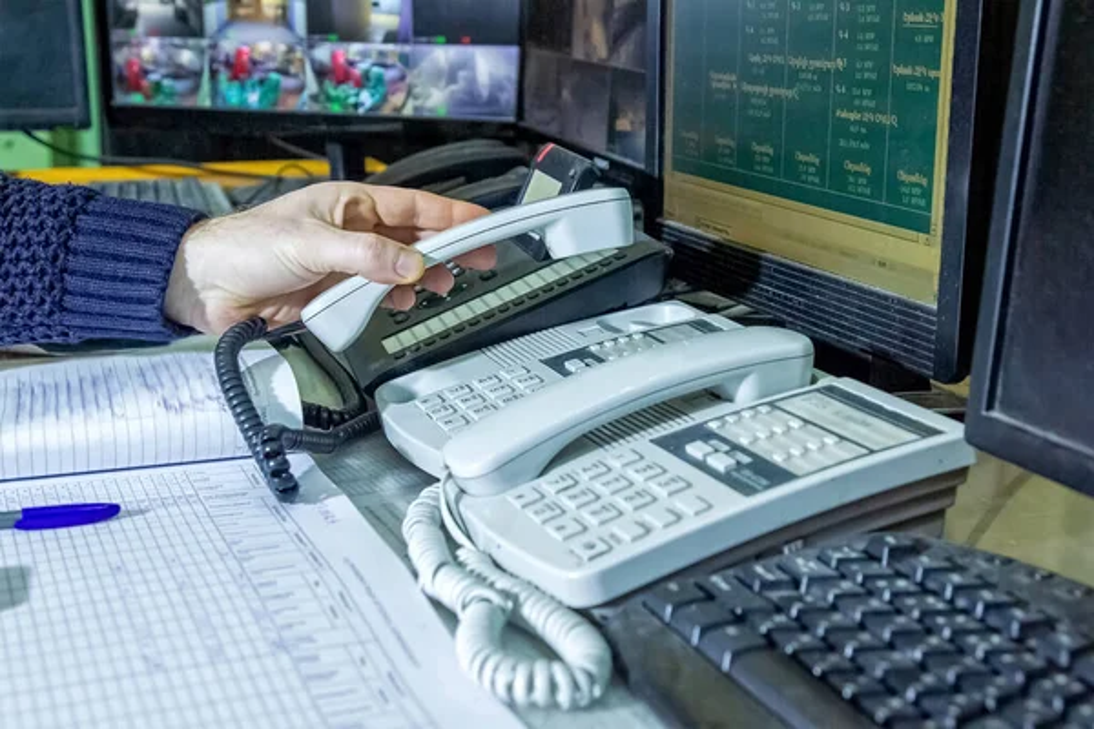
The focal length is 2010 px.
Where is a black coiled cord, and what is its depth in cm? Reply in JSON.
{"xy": [279, 434], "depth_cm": 115.5}
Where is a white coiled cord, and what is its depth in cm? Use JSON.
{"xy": [500, 607], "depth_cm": 94.9}
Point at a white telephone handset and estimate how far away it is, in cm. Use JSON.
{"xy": [622, 396], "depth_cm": 106.2}
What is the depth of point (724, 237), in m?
1.344
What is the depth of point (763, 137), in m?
1.276
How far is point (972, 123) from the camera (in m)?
1.060
